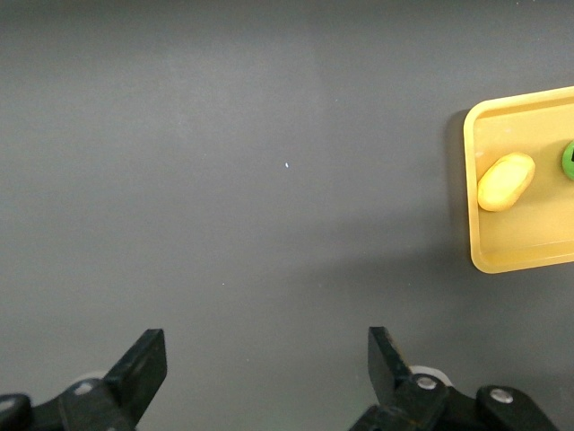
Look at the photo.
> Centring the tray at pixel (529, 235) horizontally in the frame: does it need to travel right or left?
left
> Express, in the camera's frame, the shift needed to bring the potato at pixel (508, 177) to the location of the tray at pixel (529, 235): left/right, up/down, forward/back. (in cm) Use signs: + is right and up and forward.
[+7.7, -8.5, +6.9]
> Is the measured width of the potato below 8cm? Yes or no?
Yes.
